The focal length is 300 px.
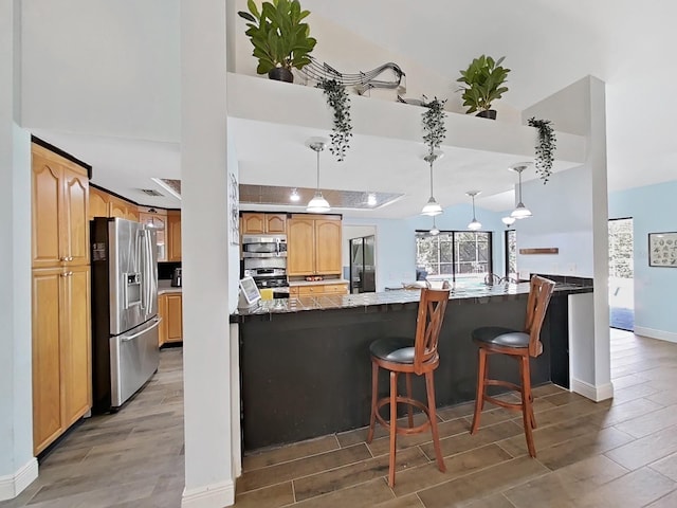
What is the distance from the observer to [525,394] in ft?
6.93

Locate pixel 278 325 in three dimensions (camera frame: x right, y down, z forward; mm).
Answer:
(-427, 510, 2176)

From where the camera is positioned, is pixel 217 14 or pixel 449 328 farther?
pixel 449 328

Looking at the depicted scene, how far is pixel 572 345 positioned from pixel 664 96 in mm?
2596

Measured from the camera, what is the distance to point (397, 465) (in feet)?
6.45

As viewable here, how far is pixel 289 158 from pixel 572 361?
3.32 m

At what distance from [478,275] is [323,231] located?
4421 millimetres

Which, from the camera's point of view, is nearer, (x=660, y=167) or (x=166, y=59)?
(x=166, y=59)

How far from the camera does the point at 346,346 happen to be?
7.76 ft

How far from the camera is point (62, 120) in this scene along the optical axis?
1881mm

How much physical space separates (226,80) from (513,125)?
229 centimetres

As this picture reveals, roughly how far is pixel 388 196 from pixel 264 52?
286 centimetres

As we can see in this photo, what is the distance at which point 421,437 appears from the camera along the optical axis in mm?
2250

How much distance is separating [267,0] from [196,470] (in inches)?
142

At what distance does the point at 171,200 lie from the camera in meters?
4.08

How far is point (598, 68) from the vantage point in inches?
110

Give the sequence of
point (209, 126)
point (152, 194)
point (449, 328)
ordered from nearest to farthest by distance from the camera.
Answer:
1. point (209, 126)
2. point (449, 328)
3. point (152, 194)

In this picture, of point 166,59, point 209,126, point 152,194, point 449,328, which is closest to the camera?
point 209,126

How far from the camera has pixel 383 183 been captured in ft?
11.5

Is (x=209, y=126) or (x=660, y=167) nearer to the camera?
(x=209, y=126)

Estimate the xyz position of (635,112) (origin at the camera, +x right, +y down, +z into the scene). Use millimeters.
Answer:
(3155, -1501, 3236)

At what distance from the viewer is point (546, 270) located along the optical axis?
134 inches

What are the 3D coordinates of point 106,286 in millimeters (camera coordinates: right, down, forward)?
(-2077, 289, 2723)
